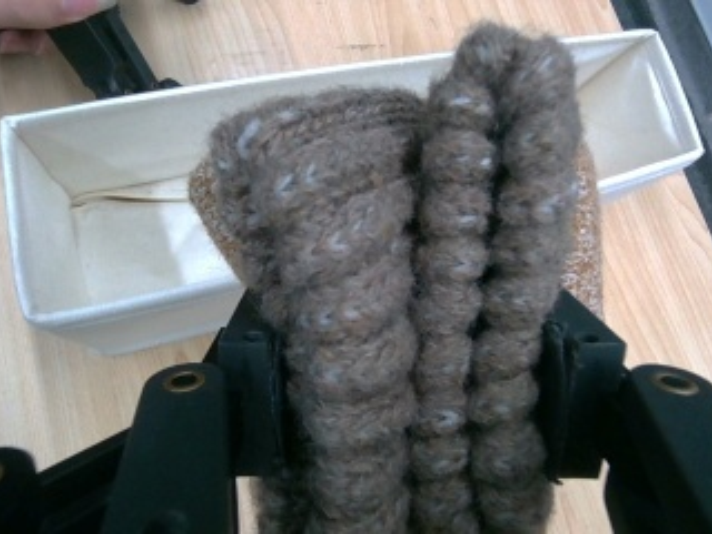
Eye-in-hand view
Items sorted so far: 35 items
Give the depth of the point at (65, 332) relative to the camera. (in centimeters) 21.4 cm.
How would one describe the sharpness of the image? Slightly soft
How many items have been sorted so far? 35 items
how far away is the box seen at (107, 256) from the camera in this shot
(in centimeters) 29.6 cm.
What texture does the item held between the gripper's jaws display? It has a fuzzy, chunky knitted texture with raised, twisted ridges.
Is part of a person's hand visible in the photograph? Yes, at the upper left
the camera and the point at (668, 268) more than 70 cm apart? No.
